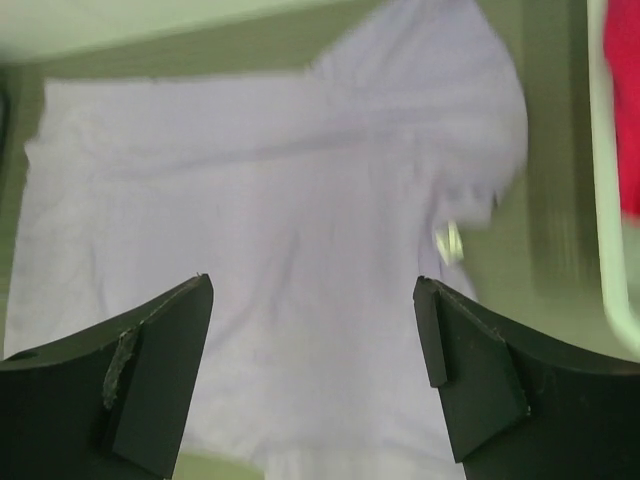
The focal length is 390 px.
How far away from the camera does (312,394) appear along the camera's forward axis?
0.40 metres

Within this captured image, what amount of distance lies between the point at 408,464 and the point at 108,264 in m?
0.41

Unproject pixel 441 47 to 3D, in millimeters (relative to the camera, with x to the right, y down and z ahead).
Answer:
(123, -197, 398)

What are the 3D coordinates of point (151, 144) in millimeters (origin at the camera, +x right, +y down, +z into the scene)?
(-216, -121, 495)

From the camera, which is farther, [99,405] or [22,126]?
[22,126]

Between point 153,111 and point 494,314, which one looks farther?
point 153,111

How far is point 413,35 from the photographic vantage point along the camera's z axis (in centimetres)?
40.9

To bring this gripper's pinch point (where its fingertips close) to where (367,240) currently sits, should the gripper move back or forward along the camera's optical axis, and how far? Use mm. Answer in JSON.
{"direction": "forward", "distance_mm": 250}

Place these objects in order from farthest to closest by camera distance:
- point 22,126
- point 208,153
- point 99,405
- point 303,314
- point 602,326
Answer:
point 22,126 → point 208,153 → point 303,314 → point 602,326 → point 99,405

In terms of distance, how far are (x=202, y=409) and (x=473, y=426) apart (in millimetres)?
397

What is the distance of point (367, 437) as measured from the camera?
1.238 ft

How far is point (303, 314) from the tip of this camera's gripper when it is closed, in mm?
268

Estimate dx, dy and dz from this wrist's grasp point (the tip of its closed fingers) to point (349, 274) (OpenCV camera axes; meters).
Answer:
(0.031, 0.018, 0.251)

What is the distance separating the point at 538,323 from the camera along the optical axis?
1.135 ft

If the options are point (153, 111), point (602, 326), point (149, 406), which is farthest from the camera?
point (153, 111)

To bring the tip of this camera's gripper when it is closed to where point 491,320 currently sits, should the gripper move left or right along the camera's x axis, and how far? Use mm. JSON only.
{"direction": "right", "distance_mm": 46}

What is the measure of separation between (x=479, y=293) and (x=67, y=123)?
0.57 metres

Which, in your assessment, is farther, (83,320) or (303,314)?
(83,320)

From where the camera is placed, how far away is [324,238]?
413 millimetres

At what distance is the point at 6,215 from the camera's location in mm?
557

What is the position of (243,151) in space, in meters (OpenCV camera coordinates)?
(-0.091, -0.102, 0.454)

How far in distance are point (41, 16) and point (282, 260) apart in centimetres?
45.0

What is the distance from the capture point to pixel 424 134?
0.39 metres

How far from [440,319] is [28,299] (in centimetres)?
59.4

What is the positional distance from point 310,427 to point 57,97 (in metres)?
0.56

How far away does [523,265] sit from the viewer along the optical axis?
0.35m

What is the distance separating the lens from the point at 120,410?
0.271ft
